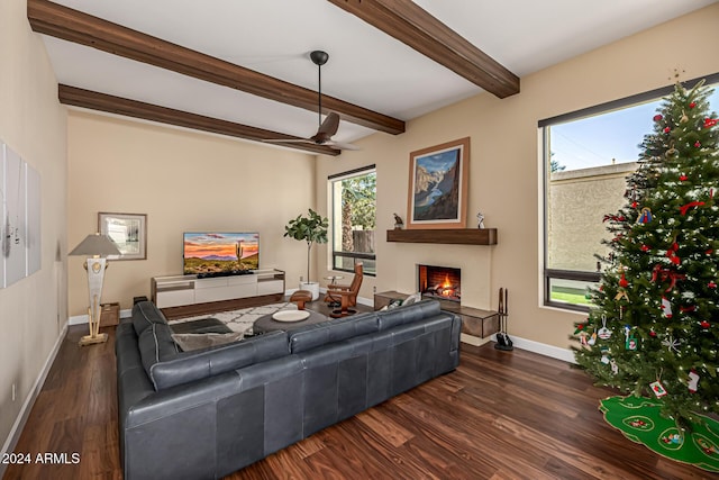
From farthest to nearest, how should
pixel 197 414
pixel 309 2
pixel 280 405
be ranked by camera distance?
pixel 309 2 → pixel 280 405 → pixel 197 414

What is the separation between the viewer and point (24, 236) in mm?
2357

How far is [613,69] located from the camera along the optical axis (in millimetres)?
3283

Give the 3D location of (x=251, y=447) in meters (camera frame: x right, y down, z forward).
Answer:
(-0.66, 1.26, 1.98)

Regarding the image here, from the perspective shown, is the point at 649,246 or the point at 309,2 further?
the point at 309,2

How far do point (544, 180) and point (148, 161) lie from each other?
6134mm

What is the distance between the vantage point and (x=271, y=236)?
23.4 ft

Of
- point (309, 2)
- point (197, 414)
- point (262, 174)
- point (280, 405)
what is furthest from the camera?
point (262, 174)

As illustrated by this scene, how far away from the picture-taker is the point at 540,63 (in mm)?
3664

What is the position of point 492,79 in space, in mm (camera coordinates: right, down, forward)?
(1490, -1798, 3654)

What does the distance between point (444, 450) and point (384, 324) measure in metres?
0.98

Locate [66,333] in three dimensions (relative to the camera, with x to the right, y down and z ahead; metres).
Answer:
(-4.10, 1.31, 4.57)

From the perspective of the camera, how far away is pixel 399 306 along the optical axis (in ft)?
10.9

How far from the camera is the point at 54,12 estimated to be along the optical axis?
2.65m

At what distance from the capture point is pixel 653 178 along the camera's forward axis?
2.38 m

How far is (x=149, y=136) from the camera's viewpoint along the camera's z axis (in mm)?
5641

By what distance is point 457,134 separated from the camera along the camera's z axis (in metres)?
4.74

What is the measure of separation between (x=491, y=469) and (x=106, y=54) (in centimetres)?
503

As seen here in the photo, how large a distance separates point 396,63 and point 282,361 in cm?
329

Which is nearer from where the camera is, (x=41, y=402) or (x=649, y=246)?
(x=649, y=246)

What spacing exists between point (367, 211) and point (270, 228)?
2.20 metres

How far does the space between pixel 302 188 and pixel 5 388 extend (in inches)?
236

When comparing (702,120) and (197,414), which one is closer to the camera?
(197,414)
